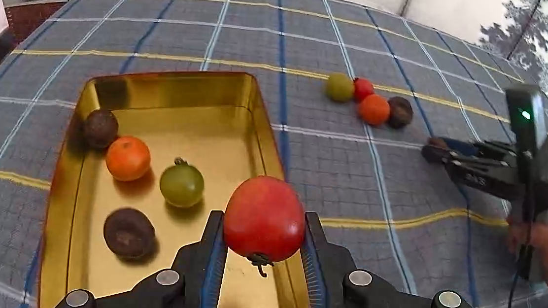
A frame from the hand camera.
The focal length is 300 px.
<question>In the robot's view, is the green tomato located at (182, 180) wider than 0.8 in? Yes or no?</question>
<answer>Yes</answer>
<question>Vertical direction only, in the image: which way is the dark brown fruit located at (127, 230) from the green tomato located at (182, 180), up or down?</question>
<answer>Down</answer>
<question>The red tomato located at (264, 213) is fixed in place; which horizontal direction should the dark brown fruit located at (127, 230) be shifted to reach it?</question>
<answer>Right</answer>
<question>Does the red tomato located at (264, 213) come in narrower than 0.5 in? Yes or no?</question>
<answer>No</answer>
<question>Tell me: right or left, which way does the green tomato located at (182, 180) have to move to be centred across the width of the photo?</question>
<answer>Right</answer>
<question>So to get the green tomato located at (182, 180) to the red tomato located at (264, 213), are we moving it closer to the camera or farther from the camera?</question>
<answer>Closer</answer>
<question>Which is true of the red tomato located at (264, 213) compared with the dark brown fruit located at (127, 230): it is farther from the camera, or it is closer to the camera?</question>
<answer>Closer</answer>
